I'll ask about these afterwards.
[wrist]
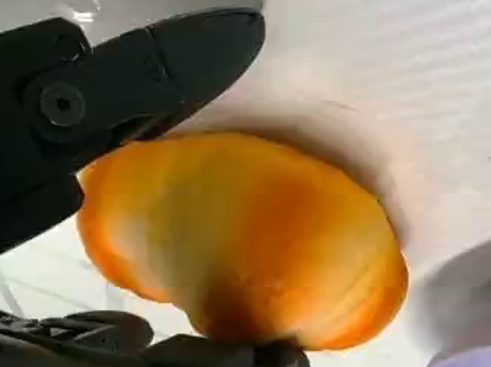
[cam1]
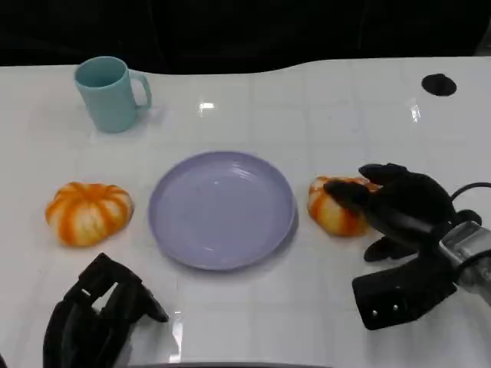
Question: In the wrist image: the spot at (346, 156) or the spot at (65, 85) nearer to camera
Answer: the spot at (65, 85)

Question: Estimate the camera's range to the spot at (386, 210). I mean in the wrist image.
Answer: approx. 176 millimetres

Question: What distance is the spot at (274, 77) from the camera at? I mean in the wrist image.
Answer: approx. 143 millimetres

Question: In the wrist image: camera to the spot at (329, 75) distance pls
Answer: approx. 136 millimetres

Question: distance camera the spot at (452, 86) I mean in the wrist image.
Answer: approx. 129 millimetres

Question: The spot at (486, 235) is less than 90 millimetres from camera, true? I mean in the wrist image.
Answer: no

